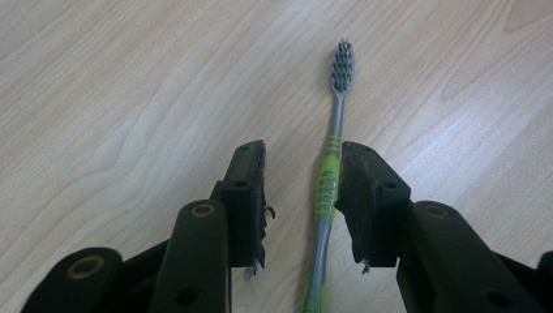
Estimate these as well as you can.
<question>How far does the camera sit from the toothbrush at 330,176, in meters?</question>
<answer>About 0.159 m.</answer>
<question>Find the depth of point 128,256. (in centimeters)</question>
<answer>The camera is 17.0 cm from point 128,256.</answer>
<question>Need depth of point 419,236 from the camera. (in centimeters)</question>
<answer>The camera is 6.5 cm from point 419,236.</answer>
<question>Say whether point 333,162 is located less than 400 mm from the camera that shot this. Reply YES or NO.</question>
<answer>YES</answer>
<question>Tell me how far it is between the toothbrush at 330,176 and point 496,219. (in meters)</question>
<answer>Straight line: 0.102 m.</answer>
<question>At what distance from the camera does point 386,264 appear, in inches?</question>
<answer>Looks like 3.2 in.</answer>
